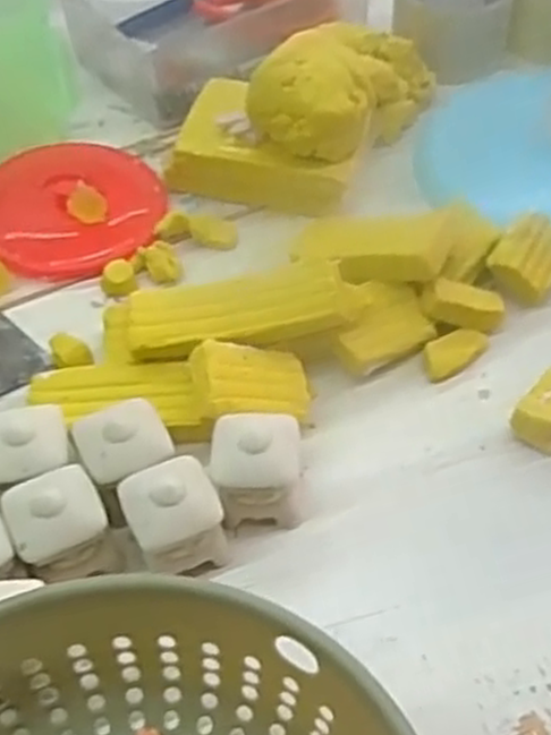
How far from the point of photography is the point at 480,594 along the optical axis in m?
0.409

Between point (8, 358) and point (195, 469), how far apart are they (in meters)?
0.160

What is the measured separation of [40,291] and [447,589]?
0.300m

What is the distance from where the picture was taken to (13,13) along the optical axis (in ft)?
2.090

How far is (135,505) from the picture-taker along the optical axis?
394 mm

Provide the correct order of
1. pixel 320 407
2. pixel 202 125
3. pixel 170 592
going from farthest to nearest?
1. pixel 202 125
2. pixel 320 407
3. pixel 170 592

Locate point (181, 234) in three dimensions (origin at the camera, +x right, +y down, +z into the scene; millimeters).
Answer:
(-57, -81, 566)

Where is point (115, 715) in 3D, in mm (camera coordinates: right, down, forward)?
(-68, 149, 373)

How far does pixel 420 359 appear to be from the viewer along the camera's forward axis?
0.499 m

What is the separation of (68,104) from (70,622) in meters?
0.422

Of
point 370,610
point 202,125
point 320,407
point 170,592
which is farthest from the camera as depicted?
point 202,125

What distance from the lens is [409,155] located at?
626 millimetres

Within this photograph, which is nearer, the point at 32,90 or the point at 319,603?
the point at 319,603

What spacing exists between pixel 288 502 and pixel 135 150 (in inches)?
12.20

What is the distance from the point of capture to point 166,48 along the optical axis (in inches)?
26.68

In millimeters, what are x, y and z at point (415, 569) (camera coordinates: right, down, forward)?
(68, 98, 419)

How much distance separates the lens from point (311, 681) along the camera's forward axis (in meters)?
0.336

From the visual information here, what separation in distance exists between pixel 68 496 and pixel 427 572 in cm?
17.1

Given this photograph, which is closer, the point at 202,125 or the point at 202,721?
the point at 202,721

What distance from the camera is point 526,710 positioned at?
14.61 inches

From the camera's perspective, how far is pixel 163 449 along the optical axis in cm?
41.9

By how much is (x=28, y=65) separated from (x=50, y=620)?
433mm

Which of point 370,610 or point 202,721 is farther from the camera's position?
point 370,610
